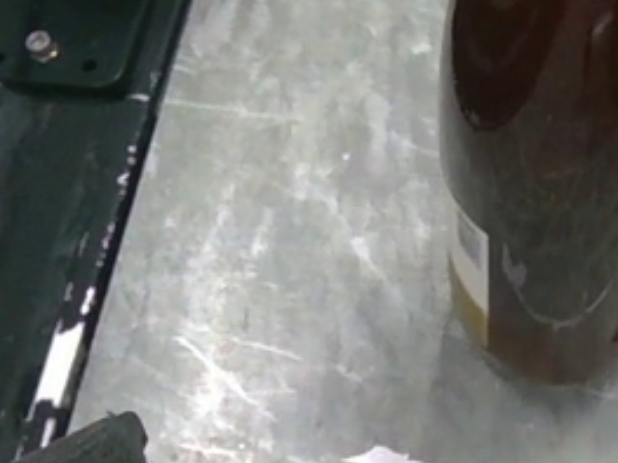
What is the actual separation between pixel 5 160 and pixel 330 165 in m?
0.132

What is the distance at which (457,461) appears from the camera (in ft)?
1.141

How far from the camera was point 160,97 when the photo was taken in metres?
0.450

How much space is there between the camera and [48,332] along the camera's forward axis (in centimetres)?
40.0

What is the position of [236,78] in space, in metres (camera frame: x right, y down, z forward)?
(-0.028, -0.063, 0.446)

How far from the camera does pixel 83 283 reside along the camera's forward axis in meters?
0.408

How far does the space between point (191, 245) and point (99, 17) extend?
0.116m

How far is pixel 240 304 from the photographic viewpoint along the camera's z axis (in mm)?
393

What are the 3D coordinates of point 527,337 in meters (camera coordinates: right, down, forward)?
(0.065, 0.031, 0.293)

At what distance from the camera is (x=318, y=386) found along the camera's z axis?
0.371m

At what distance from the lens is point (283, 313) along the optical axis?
1.272 ft

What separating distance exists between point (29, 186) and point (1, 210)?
1.4 cm

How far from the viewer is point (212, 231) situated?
1.349 ft

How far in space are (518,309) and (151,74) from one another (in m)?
0.226

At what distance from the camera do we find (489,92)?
22.6 centimetres

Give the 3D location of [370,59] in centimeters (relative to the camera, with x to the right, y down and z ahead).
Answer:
(2.8, -7.2, 44.0)
